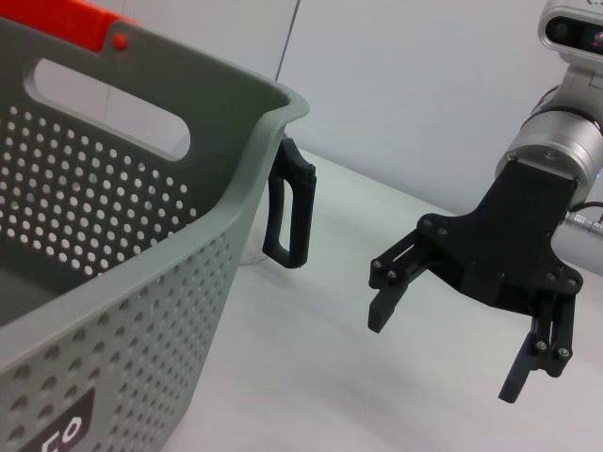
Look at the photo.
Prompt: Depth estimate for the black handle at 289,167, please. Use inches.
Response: Maybe 18.2 inches.

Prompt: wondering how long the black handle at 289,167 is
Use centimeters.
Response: Estimated 10.2 centimeters.

